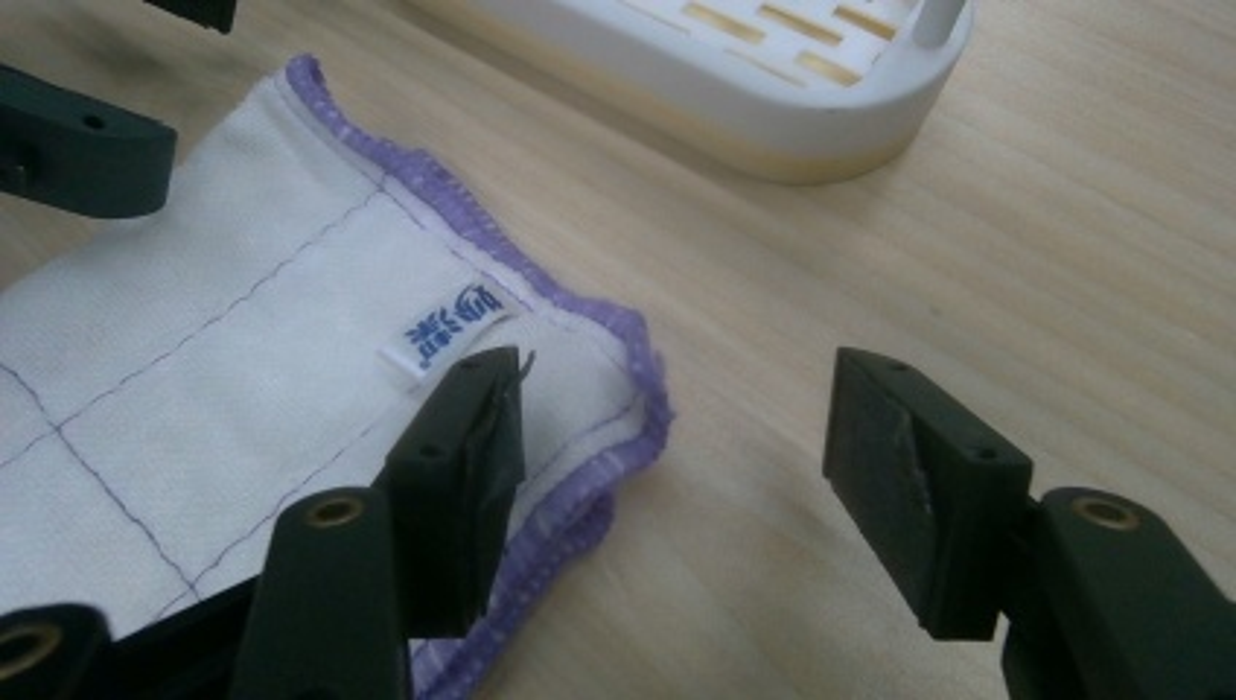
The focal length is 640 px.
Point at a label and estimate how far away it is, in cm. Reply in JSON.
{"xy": [438, 333], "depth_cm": 13.3}
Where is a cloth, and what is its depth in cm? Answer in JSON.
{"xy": [208, 401], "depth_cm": 13.2}
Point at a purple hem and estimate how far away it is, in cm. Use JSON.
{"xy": [578, 506], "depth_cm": 10.8}
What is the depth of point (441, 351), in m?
0.128
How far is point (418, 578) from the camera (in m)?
0.069
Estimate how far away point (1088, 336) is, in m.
0.134
